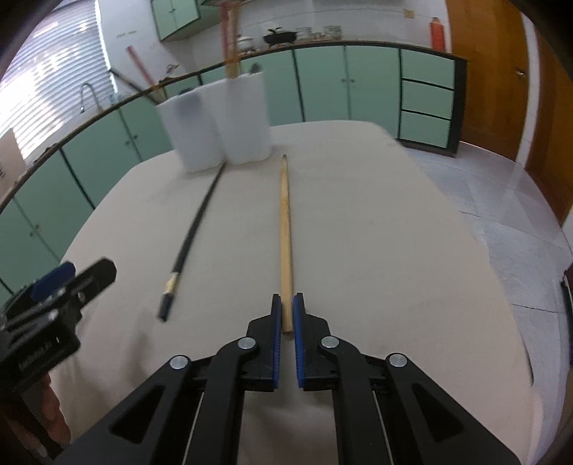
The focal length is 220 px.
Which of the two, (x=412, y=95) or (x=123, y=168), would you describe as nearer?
(x=412, y=95)

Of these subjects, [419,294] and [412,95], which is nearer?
[419,294]

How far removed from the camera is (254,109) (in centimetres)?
23.0

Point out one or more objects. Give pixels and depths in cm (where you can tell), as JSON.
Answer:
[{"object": "light wooden chopstick", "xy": [285, 233], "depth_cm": 17.0}, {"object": "tiled floor", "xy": [501, 215]}]

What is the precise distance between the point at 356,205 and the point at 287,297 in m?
0.11

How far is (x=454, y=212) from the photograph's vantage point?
16.3 centimetres

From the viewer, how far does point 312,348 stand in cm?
7.7

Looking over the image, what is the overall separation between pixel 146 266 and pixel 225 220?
0.09 metres

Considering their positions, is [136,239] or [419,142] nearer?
[136,239]

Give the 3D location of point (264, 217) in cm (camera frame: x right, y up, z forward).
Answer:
(-2.0, 2.3, 19.5)

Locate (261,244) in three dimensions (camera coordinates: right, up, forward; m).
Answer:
(-0.019, -0.001, 0.173)

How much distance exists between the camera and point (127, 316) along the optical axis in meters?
0.14

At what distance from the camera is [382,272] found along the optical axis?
0.452 ft

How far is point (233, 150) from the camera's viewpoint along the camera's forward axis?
272 millimetres

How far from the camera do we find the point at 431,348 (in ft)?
0.31

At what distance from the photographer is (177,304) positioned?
14.5cm

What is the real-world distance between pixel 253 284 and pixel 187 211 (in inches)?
5.25

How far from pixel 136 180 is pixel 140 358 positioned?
36.6 cm
